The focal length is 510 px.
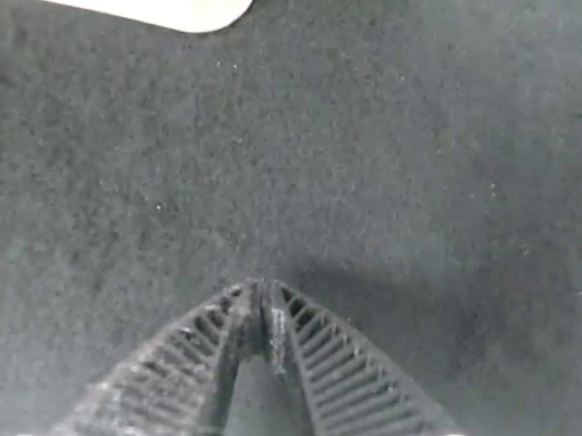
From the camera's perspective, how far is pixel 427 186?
177 millimetres

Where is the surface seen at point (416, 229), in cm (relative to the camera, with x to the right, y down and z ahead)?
(4.3, 0.4, 17.5)

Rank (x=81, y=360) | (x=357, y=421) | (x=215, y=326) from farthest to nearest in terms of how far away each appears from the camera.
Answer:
(x=81, y=360)
(x=215, y=326)
(x=357, y=421)

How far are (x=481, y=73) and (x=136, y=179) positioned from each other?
0.126 m

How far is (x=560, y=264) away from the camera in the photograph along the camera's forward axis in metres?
0.176

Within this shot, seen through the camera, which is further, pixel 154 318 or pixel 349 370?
pixel 154 318

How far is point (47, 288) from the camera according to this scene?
0.165 meters

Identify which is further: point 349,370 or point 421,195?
point 421,195

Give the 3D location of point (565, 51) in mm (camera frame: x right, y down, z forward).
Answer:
(101, -61, 185)

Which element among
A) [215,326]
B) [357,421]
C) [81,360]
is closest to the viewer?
[357,421]

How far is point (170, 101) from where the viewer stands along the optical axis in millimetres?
175

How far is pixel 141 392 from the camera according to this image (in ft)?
0.317

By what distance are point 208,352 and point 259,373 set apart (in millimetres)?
45

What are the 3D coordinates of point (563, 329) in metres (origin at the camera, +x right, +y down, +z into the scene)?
(0.095, 0.039, 0.173)

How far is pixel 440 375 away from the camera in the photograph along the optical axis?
17.0 centimetres

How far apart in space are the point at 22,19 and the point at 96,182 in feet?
0.195

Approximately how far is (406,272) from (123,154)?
4.00 inches

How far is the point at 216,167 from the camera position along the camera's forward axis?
0.173 meters

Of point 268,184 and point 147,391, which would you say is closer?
point 147,391

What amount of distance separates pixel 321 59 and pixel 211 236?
7.2 cm

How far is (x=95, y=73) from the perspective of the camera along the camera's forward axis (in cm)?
17.4

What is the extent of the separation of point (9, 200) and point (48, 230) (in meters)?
0.015

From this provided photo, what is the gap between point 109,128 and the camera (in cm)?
17.2
